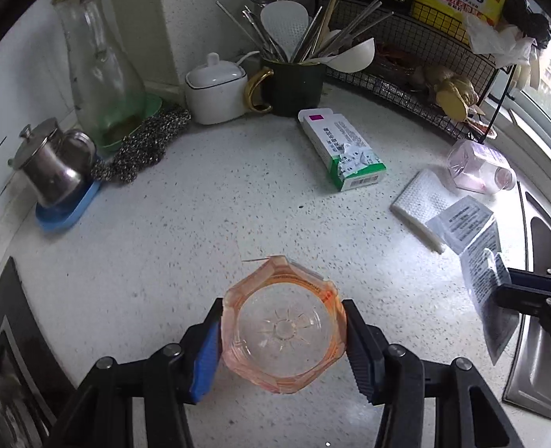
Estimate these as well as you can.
Input: Tell me the distance between the camera and the spot at pixel <413, 286>.
Output: 19.8 centimeters
Input: The spot at pixel <174, 409> — depth?
Output: 4.5 centimeters
Input: How far is the spot at pixel <335, 302> from me, looking through this camera?
Output: 9.5 centimeters
Input: From the camera's point of view, is the spot at pixel <227, 428> more than 31 centimeters away? True or false?
Output: false
Input: how far behind the spot at pixel <207, 416>, depth-wise, is the spot at pixel <229, 93>?
Output: 11.9 centimeters
Input: How far does the spot at pixel <269, 89> lie from the point of view of this shot?
Output: 28.1 centimeters
Input: Using depth, how far is the spot at pixel <335, 302> from the spot at pixel <207, 416>?
Output: 15.3 centimeters
Input: Estimate how far the spot at pixel <227, 428> lies from the spot at pixel <229, 93> in the physical scene.
Output: 34.5 centimeters
